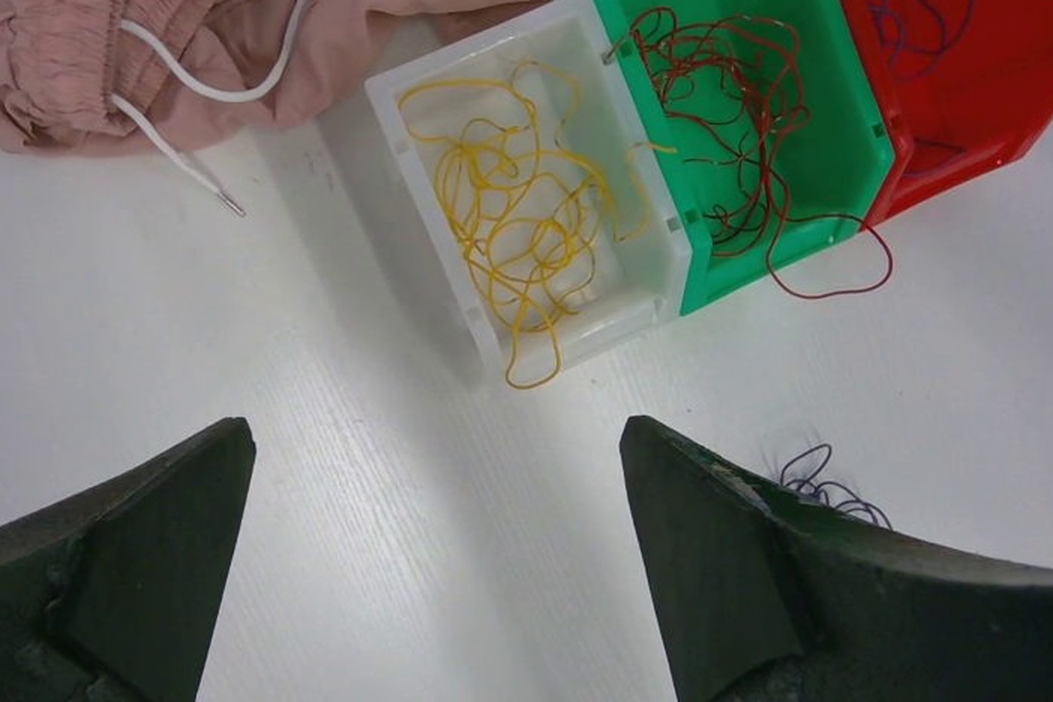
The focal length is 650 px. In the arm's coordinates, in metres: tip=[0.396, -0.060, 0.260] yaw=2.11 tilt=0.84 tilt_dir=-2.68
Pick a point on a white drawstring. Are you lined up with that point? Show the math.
White drawstring: at (131, 26)
Going straight down, the gripper lands at: (408, 354)
Gap right in the picture ≈ -0.136 m
Gap up in the picture ≈ 0.169 m
Picture right, in the arm's axes = (cos(yaw), sin(yaw)) = (cos(2.11), sin(2.11)) = (-0.513, 0.858)
Picture up, in the arm's axes = (-sin(yaw), cos(yaw)) = (-0.858, -0.513)
Move = gap right × picture right + gap up × picture up = -0.136 × (-0.513, 0.858) + 0.169 × (-0.858, -0.513) = (-0.075, -0.203) m
Target = tip + move = (0.396, -0.060) + (-0.075, -0.203) = (0.321, -0.263) m
Length of the move = √((-0.075)² + (-0.203)²) = 0.216 m
Lined up (within 0.02 m)? 0.216 ≥ 0.02, so no
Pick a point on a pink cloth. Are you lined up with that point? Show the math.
Pink cloth: at (42, 56)
Going straight down, the gripper lands at: (408, 354)
Gap right in the picture ≈ -0.170 m
Gap up in the picture ≈ 0.147 m
Picture right, in the arm's axes = (cos(yaw), sin(yaw)) = (cos(2.11), sin(2.11)) = (-0.513, 0.858)
Picture up, in the arm's axes = (-sin(yaw), cos(yaw)) = (-0.858, -0.513)
Move = gap right × picture right + gap up × picture up = -0.170 × (-0.513, 0.858) + 0.147 × (-0.858, -0.513) = (-0.039, -0.221) m
Target = tip + move = (0.396, -0.060) + (-0.039, -0.221) = (0.357, -0.281) m
Length of the move = √((-0.039)² + (-0.221)²) = 0.224 m
Lined up (within 0.02 m)? 0.224 ≥ 0.02, so no
